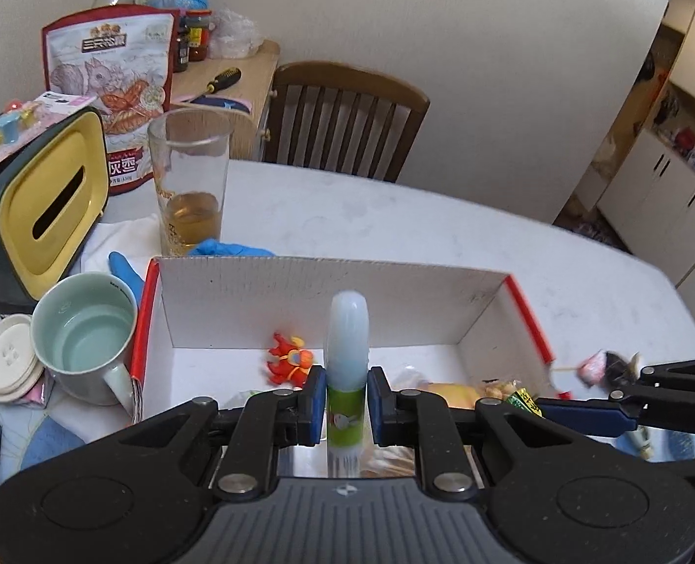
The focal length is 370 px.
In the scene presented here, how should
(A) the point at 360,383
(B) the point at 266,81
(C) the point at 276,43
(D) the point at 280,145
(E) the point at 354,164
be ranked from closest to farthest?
(A) the point at 360,383 → (B) the point at 266,81 → (C) the point at 276,43 → (D) the point at 280,145 → (E) the point at 354,164

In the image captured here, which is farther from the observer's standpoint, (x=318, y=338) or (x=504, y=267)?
(x=504, y=267)

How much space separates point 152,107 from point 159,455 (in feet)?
1.44

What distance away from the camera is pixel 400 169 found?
3.680 feet

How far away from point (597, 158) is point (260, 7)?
2.82 m

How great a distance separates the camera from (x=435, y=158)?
122.0cm

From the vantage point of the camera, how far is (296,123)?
1012 mm

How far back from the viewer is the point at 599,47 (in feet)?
2.86

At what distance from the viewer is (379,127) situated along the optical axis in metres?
1.06

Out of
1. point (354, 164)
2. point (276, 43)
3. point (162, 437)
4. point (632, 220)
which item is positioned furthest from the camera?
point (632, 220)

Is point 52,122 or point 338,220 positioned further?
point 338,220

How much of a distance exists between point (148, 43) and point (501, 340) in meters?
0.49

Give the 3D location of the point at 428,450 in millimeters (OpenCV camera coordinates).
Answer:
(17, 36, 71)

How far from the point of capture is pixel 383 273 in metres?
0.27

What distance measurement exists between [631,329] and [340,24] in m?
1.01

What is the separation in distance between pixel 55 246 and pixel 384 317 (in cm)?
31.2

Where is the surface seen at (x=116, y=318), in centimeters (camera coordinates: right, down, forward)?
(-18.4, 2.9, 25.1)

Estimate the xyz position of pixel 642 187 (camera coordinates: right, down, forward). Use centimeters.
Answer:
(205.8, -66.5, 189.5)

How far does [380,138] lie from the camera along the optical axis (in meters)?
1.07

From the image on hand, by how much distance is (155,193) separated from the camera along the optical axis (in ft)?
1.35

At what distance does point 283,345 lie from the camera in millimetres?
288

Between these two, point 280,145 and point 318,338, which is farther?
point 280,145

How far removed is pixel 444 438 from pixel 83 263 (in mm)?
380
